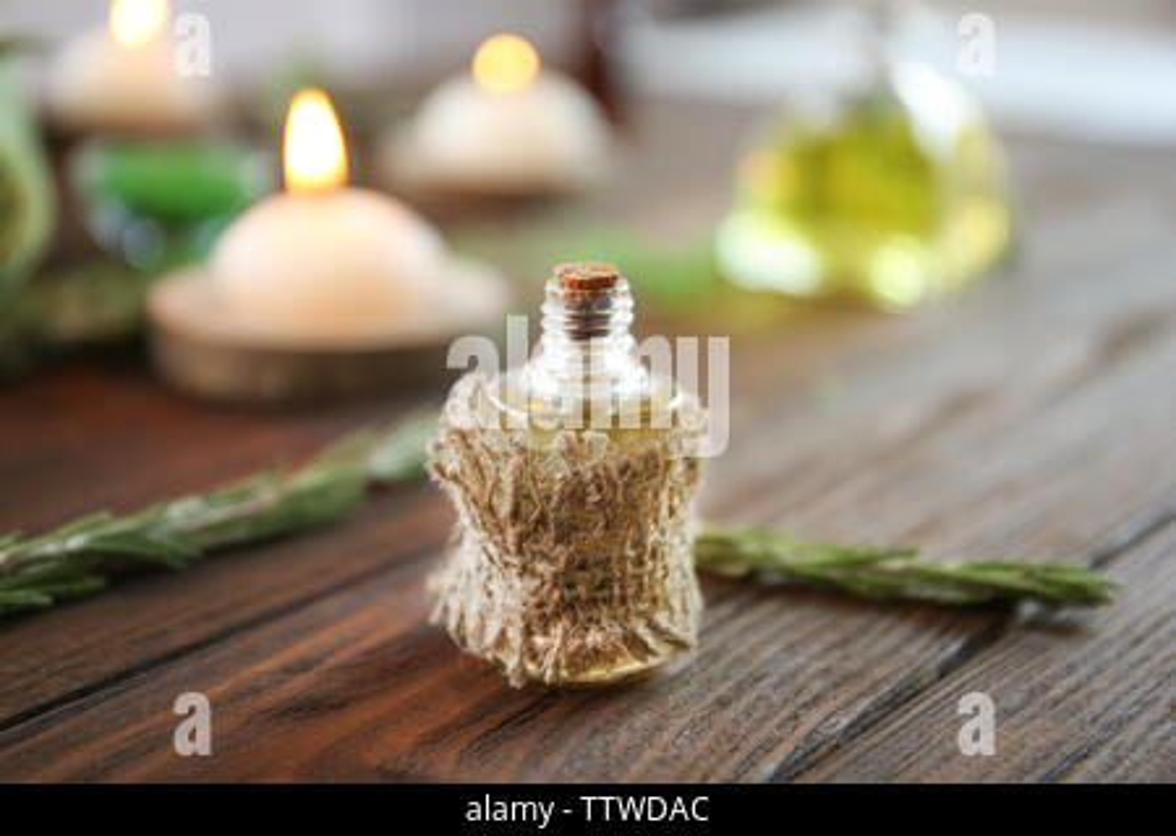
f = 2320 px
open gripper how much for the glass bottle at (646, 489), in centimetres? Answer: Looks like 3.4 centimetres.
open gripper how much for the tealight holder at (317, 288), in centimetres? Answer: Looks like 7.0 centimetres.
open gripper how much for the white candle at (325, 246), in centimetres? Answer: Looks like 5.1 centimetres.
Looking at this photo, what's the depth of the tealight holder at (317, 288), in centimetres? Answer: Roughly 47.5 centimetres from the viewpoint.
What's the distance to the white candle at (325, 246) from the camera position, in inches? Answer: The camera is 18.8 inches from the white candle at (325, 246).
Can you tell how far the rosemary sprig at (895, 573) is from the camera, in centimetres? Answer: Looks like 38.7 centimetres.
